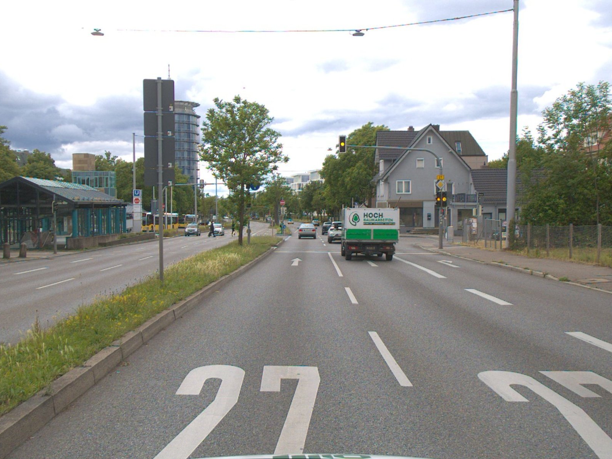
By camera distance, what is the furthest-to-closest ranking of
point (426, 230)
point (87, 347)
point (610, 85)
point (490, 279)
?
point (426, 230)
point (610, 85)
point (490, 279)
point (87, 347)

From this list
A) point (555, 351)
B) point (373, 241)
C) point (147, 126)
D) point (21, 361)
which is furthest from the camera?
point (373, 241)

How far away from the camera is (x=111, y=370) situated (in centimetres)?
614

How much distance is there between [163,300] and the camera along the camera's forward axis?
1007 centimetres

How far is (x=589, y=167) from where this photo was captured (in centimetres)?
2983

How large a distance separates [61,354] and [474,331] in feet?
19.2

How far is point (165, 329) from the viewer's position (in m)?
8.67

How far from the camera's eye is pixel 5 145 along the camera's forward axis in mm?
50032

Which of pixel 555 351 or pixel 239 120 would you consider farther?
pixel 239 120

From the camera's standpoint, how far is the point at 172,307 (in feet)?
32.2

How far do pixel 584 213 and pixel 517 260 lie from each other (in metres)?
7.85

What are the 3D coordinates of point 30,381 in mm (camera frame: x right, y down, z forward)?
(-2264, 1187, 5011)

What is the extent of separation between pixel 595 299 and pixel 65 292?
1205 centimetres

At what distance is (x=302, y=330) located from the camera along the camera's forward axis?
29.8 feet

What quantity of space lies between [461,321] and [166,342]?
474 cm

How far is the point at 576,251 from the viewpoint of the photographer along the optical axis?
90.1 feet

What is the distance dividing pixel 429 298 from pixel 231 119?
18.9 metres

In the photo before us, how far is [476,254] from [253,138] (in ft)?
39.3

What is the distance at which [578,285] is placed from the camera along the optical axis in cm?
1595

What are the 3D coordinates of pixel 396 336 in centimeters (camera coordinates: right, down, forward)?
(126, 142, 864)

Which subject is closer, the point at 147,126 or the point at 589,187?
the point at 147,126

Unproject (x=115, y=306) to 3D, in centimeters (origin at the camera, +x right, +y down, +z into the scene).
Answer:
(-281, 108, 903)

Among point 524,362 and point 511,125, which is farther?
point 511,125
